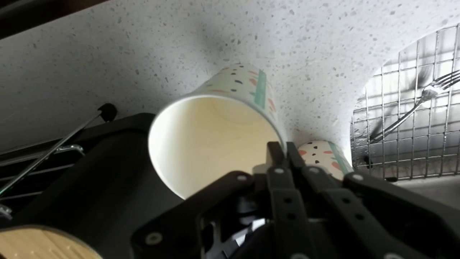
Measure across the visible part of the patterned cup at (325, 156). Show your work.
Physical size ≈ 5.9 cm
Opposite edges: (302, 145), (353, 169)
Apparent size = √((353 − 302)² + (169 − 145)²) = 56 px
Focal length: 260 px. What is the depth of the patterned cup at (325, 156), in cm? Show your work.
Distance = focal length × physical size / apparent size = 260 × 5.9 / 56 = 27.4 cm
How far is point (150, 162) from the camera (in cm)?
21.0
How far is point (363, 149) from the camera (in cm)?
55.6
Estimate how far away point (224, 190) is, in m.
0.111
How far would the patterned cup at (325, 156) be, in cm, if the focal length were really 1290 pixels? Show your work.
Distance = focal length × physical size / apparent size = 1290 × 5.9 / 56 = 135.9 cm
